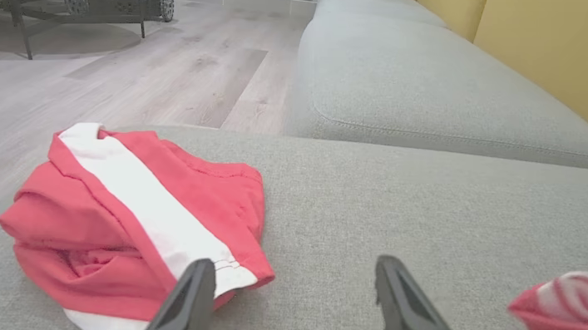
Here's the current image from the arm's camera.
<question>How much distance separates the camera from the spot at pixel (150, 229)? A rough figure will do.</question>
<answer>22 cm</answer>
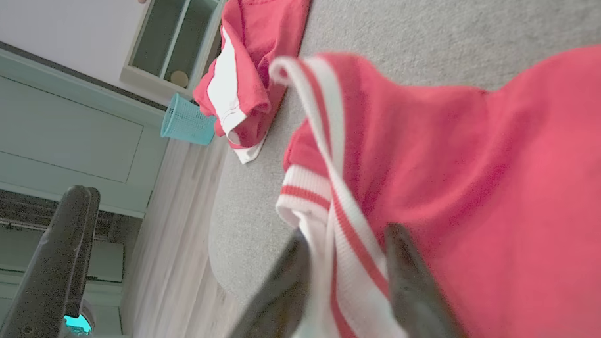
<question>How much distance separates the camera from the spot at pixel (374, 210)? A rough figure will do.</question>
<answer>10 cm</answer>
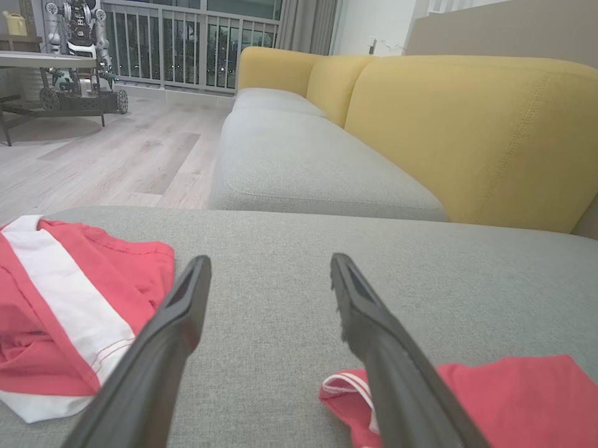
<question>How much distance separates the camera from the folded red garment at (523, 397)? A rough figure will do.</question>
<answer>23 cm</answer>
